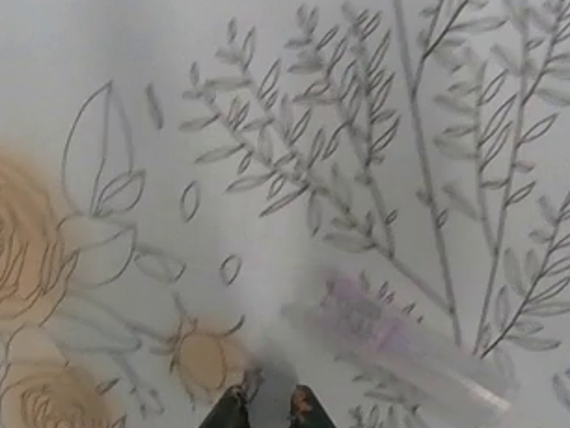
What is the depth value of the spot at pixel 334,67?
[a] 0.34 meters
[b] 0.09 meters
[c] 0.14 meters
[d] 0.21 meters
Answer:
[c] 0.14 meters
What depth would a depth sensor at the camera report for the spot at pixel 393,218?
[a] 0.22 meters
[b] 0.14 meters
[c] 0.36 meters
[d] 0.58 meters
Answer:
[b] 0.14 meters
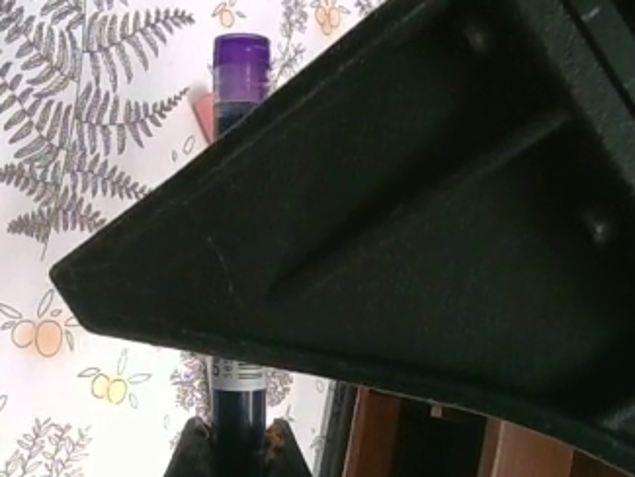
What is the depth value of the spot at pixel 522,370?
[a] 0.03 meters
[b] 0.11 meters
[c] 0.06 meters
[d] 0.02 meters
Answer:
[b] 0.11 meters
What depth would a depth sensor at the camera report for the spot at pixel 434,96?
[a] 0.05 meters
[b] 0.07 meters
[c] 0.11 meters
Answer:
[c] 0.11 meters
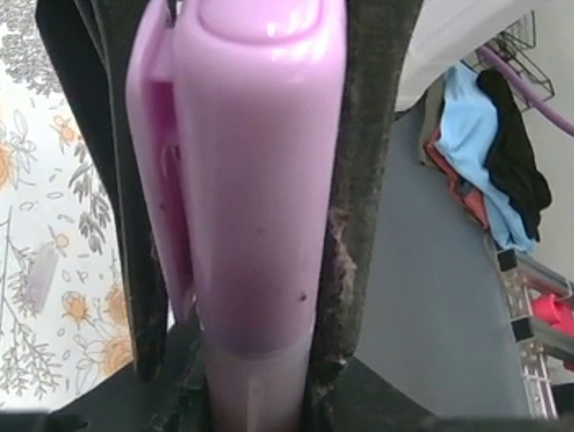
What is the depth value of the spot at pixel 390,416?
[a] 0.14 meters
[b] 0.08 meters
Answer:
[b] 0.08 meters
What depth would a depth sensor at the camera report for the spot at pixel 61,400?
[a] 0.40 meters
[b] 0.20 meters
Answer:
[a] 0.40 meters
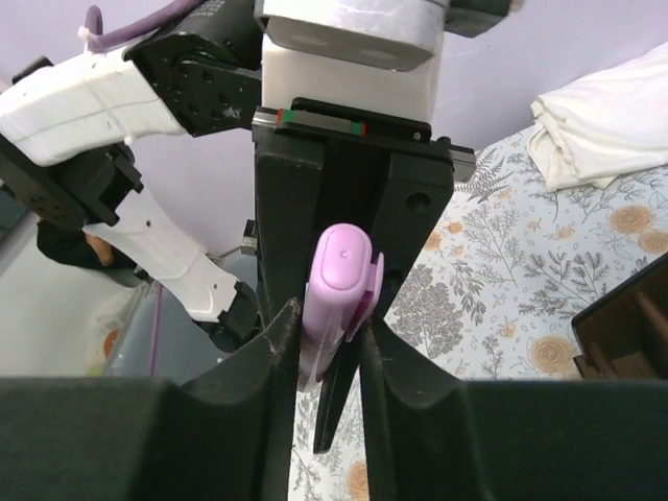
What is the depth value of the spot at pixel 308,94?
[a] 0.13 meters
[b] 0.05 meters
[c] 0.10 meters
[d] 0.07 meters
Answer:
[a] 0.13 meters
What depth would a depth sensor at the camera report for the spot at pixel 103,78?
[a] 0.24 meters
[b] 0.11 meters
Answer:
[a] 0.24 meters
